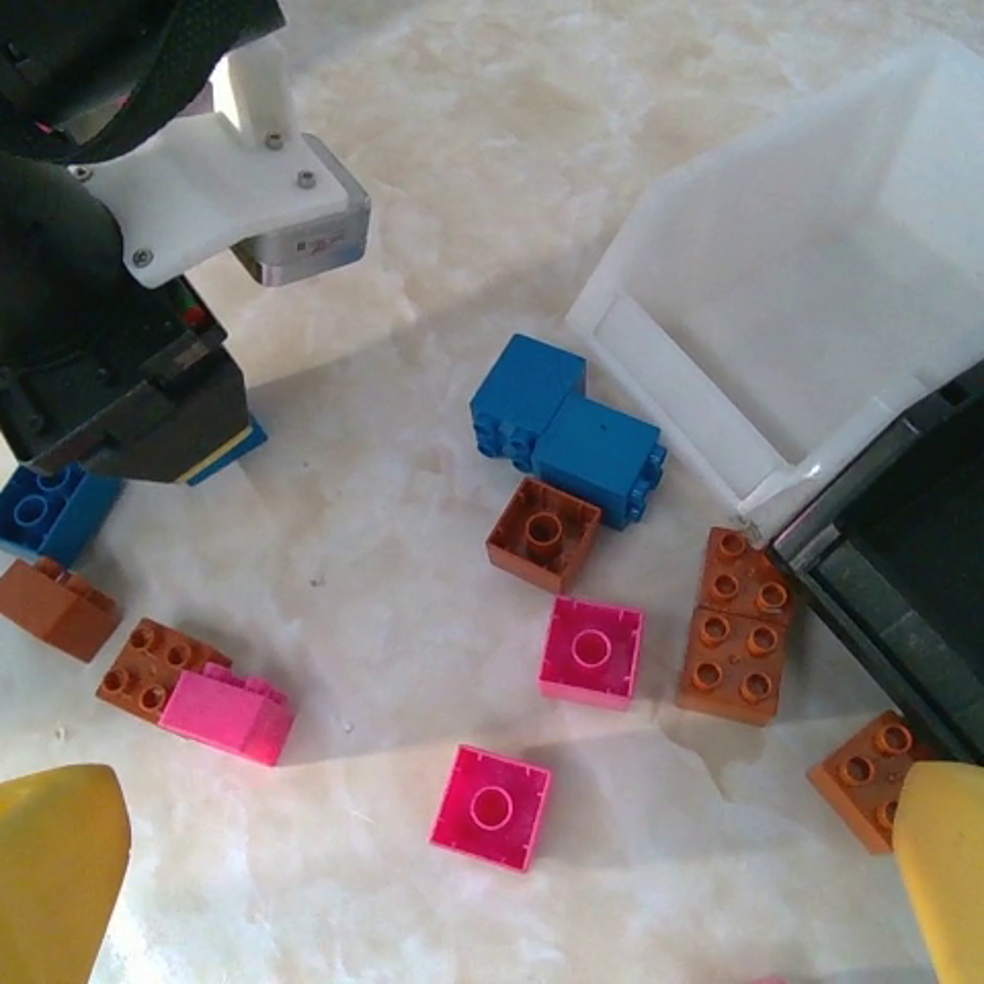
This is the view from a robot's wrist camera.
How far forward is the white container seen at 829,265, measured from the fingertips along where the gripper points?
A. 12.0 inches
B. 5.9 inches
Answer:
A.
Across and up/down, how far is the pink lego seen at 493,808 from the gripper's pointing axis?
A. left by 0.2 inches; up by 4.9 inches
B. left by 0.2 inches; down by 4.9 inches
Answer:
B.
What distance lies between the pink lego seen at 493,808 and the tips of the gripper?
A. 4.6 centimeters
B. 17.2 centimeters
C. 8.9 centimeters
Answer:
B.
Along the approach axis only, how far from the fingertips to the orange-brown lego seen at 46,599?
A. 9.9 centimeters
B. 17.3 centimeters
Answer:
B.
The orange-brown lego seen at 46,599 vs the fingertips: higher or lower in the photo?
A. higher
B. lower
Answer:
A.
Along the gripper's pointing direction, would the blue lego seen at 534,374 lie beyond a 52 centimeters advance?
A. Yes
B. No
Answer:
B.
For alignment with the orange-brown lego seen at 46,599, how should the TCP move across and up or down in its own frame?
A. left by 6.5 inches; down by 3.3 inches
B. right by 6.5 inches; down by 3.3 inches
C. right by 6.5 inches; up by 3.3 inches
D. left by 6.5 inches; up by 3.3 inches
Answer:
A.
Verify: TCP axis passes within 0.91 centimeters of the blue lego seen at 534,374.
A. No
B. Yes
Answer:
A.
